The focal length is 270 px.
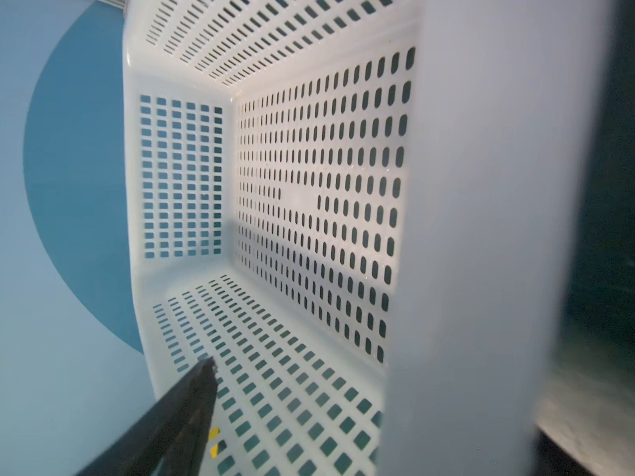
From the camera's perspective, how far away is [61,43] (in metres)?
0.317

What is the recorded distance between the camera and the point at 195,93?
0.277 meters

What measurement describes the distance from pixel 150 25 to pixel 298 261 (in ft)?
0.696

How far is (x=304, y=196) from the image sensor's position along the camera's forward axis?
0.690ft

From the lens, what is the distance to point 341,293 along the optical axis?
18.5 centimetres

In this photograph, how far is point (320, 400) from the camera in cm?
16.1

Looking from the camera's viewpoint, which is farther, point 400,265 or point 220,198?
point 220,198

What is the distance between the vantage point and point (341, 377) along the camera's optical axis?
0.568 ft

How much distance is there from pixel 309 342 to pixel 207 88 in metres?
0.259

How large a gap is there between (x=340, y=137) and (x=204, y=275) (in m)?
0.220

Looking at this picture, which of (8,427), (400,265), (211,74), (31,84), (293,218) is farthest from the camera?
(8,427)

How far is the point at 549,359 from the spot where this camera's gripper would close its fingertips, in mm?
92

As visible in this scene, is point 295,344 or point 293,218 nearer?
point 295,344

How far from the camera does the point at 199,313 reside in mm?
248

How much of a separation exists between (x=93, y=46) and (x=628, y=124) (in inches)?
19.51

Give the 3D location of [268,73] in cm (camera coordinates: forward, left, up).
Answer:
(23.1, 4.3, 13.7)

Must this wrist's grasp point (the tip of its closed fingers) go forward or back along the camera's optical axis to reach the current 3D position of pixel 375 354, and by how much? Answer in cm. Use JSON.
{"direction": "forward", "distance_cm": 6.8}

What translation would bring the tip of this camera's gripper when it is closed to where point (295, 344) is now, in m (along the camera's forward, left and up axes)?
(0.106, 0.017, -0.028)

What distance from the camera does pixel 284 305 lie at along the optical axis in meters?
0.242

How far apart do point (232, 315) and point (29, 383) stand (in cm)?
33.5

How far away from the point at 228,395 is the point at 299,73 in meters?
0.217

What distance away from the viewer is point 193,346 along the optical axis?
21.2cm

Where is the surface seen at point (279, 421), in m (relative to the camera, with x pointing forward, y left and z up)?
(0.153, 0.021, -0.094)

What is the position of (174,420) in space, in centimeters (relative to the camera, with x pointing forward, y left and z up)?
(7.5, 3.8, -4.6)

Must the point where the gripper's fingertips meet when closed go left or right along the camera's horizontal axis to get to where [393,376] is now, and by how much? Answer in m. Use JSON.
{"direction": "right", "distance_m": 0.017}

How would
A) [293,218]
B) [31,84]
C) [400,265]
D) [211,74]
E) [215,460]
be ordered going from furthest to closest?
[31,84] > [211,74] > [293,218] > [215,460] > [400,265]
